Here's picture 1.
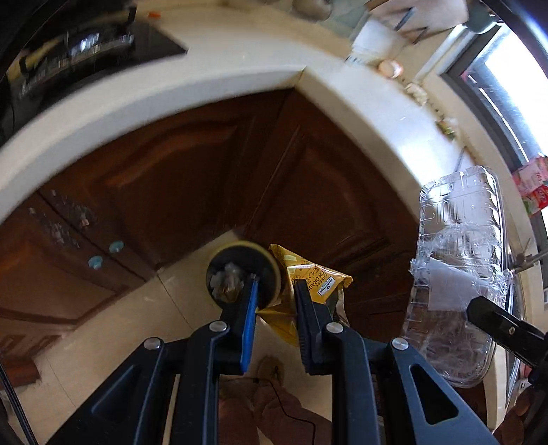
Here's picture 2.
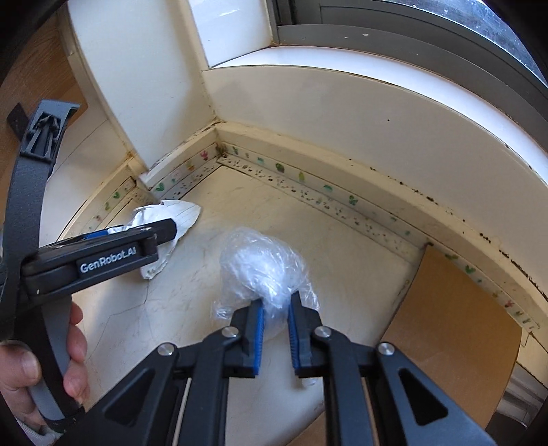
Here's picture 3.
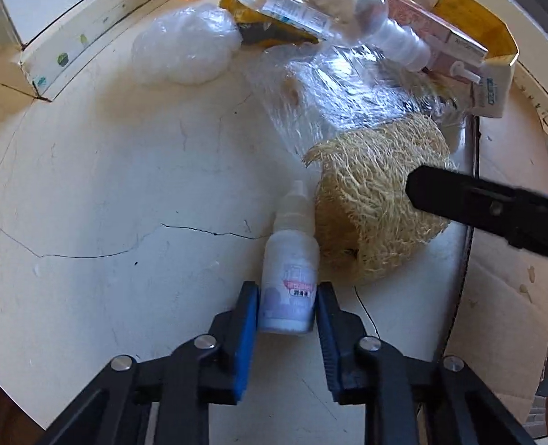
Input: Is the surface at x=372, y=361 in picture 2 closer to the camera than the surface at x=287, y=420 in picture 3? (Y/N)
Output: Y
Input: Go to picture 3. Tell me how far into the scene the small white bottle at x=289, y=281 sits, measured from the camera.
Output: 4.3 inches
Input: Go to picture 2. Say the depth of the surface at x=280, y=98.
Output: 5.8 inches
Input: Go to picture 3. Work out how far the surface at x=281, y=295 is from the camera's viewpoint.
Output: 4.2 inches
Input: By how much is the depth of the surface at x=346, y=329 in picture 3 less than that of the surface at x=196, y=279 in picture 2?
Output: 3.0 inches
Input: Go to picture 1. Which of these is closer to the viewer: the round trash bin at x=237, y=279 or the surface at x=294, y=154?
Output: The surface at x=294, y=154
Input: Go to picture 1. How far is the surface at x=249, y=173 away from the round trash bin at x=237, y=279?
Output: 15.3 inches
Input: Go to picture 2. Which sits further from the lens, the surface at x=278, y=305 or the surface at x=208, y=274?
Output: The surface at x=208, y=274
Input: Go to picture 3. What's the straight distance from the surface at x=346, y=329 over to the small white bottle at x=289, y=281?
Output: 1.2 inches
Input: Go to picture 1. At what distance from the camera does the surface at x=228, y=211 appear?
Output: 26.8 inches
